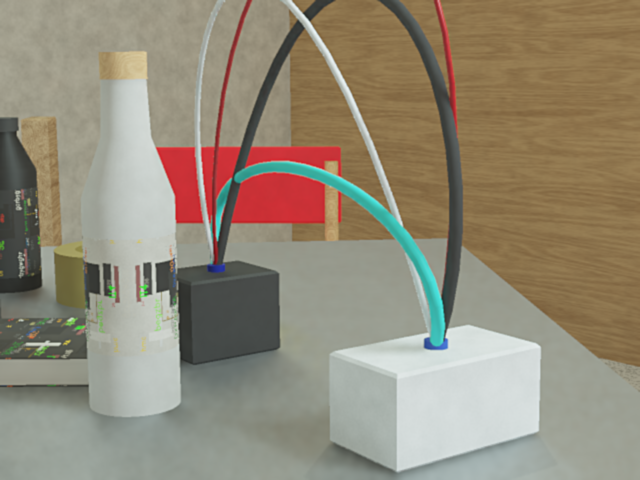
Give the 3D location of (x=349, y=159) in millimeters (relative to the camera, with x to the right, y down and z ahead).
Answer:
(125, -342, 4679)

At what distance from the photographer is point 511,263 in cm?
407.5

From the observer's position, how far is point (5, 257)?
3.553 feet

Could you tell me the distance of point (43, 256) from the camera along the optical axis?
1294mm

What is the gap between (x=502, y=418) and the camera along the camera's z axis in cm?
64.7

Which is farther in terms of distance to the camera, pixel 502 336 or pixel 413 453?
pixel 502 336

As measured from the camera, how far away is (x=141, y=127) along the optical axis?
696 mm

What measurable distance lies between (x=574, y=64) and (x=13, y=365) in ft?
10.69

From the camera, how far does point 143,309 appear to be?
69.8 cm

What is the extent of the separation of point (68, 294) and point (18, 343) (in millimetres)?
216

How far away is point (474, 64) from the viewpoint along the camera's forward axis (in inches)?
161.46

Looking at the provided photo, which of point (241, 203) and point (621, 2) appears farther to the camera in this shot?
point (621, 2)

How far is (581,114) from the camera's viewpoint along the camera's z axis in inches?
148.35

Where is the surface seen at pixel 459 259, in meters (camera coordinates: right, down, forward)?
(0.078, 0.011, 0.616)

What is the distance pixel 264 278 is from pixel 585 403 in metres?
0.26

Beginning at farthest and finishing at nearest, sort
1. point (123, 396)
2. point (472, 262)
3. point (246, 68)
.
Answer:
1. point (246, 68)
2. point (472, 262)
3. point (123, 396)

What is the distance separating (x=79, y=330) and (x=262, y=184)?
1.50 meters
